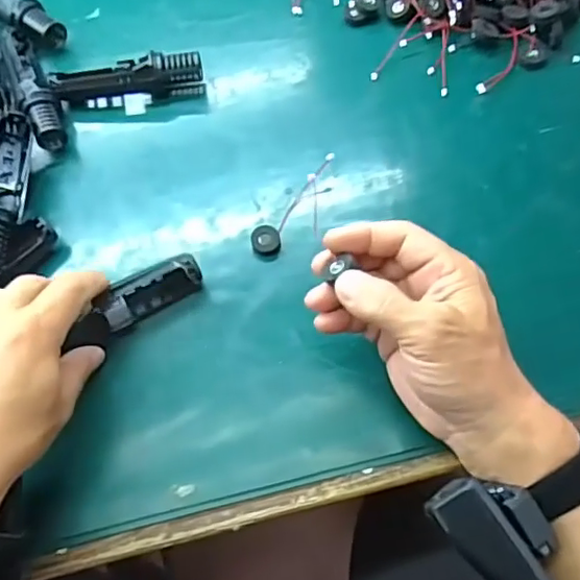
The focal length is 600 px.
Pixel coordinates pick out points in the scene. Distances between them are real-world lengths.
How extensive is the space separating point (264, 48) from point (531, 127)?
0.751 ft

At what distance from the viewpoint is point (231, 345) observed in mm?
399

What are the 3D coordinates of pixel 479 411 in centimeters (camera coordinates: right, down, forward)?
(9.9, 6.3, 31.3)

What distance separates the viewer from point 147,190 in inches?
18.00

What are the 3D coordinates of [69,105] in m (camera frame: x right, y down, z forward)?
(-0.184, -0.153, 0.501)

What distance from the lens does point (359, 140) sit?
474 mm

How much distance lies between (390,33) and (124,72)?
0.729 ft

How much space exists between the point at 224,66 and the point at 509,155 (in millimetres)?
244

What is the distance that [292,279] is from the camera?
0.425m

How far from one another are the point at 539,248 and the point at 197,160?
0.262 m

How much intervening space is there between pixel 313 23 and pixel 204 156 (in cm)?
16.1

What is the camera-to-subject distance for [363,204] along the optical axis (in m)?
0.447

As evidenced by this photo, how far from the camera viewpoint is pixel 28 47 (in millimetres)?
501

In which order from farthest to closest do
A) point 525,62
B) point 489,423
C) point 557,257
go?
point 525,62 > point 557,257 > point 489,423

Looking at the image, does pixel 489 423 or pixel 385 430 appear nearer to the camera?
pixel 489 423

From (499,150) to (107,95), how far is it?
312 millimetres

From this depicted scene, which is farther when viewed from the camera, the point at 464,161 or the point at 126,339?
the point at 464,161

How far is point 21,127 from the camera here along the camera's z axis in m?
0.457

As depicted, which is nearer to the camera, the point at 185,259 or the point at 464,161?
the point at 185,259

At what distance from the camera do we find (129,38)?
525 millimetres

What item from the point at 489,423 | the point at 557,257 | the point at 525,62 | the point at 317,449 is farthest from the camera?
the point at 525,62

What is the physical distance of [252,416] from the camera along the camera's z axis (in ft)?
1.253

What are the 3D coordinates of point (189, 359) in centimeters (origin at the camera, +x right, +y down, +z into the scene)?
(-6.6, 4.5, 39.2)
